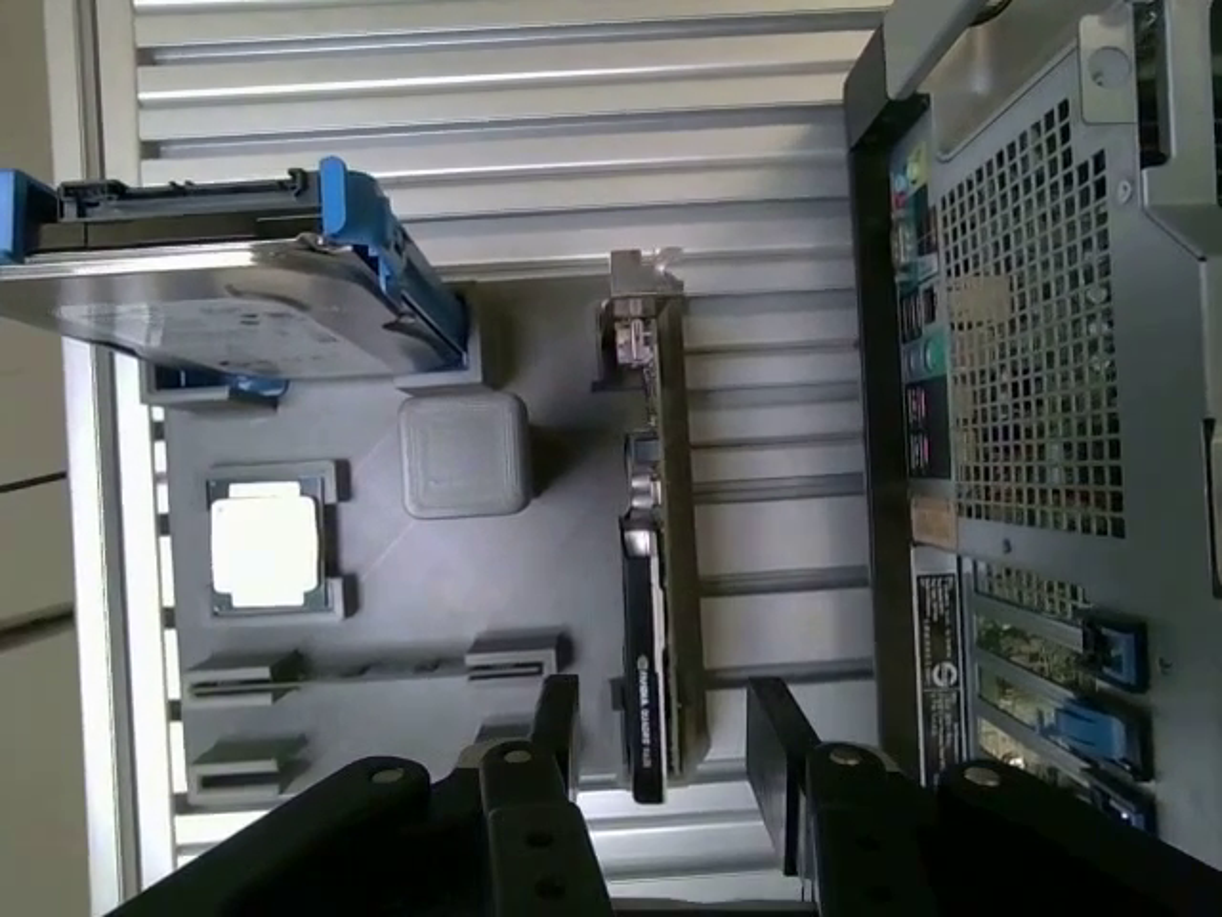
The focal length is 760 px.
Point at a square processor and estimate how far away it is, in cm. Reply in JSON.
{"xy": [266, 547], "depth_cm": 29.6}
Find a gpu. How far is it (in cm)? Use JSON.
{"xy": [646, 574], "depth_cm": 23.8}
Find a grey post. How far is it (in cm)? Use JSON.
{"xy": [464, 453], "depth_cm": 17.4}
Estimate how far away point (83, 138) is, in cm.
31.8
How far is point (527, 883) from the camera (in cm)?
8.1
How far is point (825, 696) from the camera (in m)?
0.32
